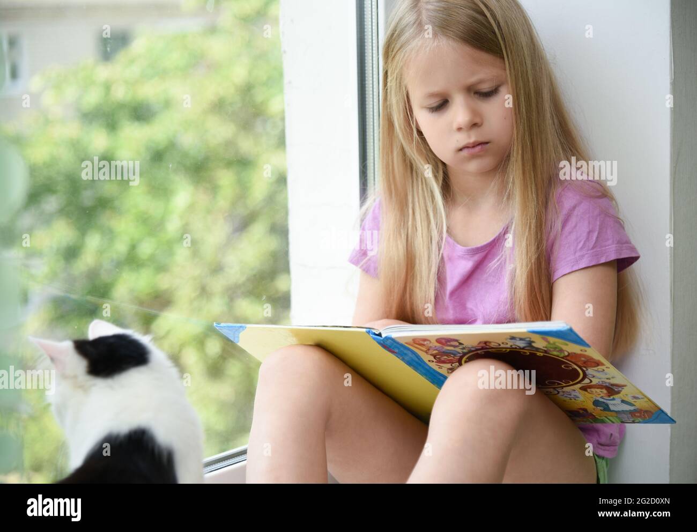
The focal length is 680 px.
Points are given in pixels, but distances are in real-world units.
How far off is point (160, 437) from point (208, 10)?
80 centimetres

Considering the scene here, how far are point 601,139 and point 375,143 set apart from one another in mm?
466

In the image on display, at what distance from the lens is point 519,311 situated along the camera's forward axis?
3.08 ft

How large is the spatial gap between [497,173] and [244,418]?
691 mm

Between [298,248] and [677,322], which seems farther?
[298,248]

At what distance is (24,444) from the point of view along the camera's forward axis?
94 cm

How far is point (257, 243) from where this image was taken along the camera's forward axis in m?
1.39

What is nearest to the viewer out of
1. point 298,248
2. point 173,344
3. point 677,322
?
point 677,322

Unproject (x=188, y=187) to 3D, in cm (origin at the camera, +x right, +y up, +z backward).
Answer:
(-29, 14, -123)

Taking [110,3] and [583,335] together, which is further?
[110,3]

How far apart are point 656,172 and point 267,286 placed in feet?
2.51

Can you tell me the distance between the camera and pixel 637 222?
979mm

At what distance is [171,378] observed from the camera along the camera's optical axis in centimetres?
87

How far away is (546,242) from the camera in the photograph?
0.94 m

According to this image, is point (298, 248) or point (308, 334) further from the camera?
point (298, 248)

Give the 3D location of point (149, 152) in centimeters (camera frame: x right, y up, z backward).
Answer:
(-34, 19, -114)

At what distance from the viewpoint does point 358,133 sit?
1.32 metres

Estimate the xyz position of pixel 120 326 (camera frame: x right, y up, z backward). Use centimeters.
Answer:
(-36, -9, -106)

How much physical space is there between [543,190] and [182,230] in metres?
0.64

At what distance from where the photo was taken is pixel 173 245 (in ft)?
4.00

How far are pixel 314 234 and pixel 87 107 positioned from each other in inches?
19.7

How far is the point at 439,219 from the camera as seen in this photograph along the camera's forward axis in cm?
106
